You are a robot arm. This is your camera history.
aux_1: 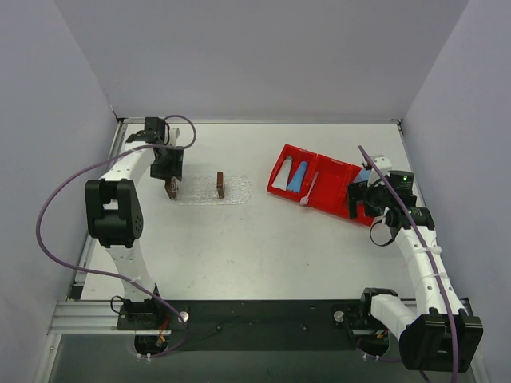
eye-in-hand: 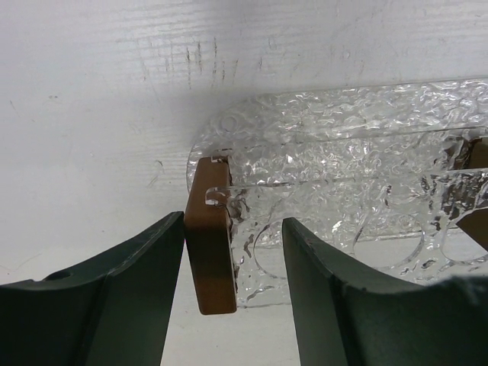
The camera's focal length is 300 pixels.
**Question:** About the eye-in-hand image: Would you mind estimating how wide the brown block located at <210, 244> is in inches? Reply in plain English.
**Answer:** About 0.7 inches.

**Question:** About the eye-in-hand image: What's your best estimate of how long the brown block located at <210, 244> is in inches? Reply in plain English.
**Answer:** Probably 3.6 inches.

